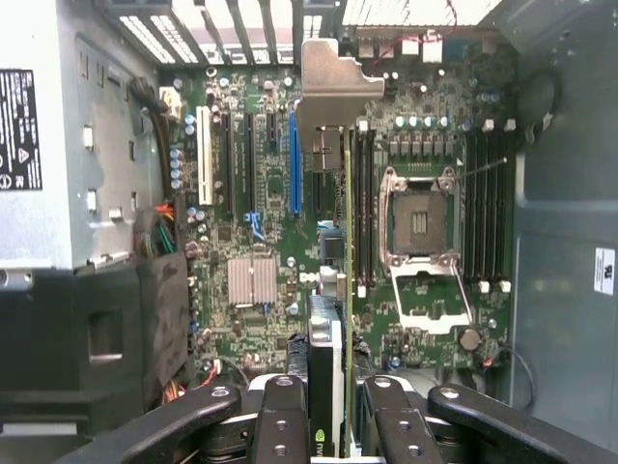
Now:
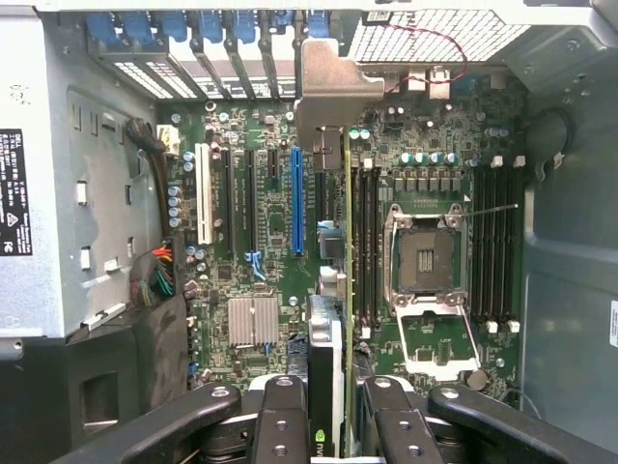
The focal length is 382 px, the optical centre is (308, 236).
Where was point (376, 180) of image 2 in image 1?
[371, 144]
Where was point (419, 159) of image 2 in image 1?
[413, 124]
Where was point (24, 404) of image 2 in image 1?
[34, 333]
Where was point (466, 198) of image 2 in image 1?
[459, 162]
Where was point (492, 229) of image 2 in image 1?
[484, 193]
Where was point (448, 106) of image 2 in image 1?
[441, 72]
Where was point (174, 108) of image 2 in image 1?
[175, 75]
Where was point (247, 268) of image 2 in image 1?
[246, 229]
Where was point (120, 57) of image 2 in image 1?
[125, 10]
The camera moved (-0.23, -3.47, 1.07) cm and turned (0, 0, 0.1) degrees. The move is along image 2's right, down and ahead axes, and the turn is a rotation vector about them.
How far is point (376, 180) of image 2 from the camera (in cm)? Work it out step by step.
In image 1: (371, 144)
Lens distortion: small
Without the rotation = (371, 144) rotated by (0, 0, -0.1) degrees = (371, 144)
Parallax in y = 144 - 180 = -36 px
Pixels from centre = 144 - 236 = -92 px
Depth = (focal length * move down - pixels from centre * move ahead) / parallax = (382 * (-3.47) - (-92) * 1.07) / (-36) = (-1325.54 - (-98.44)) / (-36) = -1227.1 / (-36) = 34.1 cm
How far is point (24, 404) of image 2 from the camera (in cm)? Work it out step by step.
In image 1: (34, 333)
Lens distortion: small
Without the rotation = (34, 333) rotated by (0, 0, -0.1) degrees = (34, 333)
Parallax in y = 333 - 404 = -71 px
Pixels from centre = 333 - 236 = 97 px
Depth = (focal length * move down - pixels from centre * move ahead) / parallax = (382 * (-3.47) - 97 * 1.07) / (-71) = (-1325.54 - 103.79) / (-71) = -1429.33 / (-71) = 20.1 cm
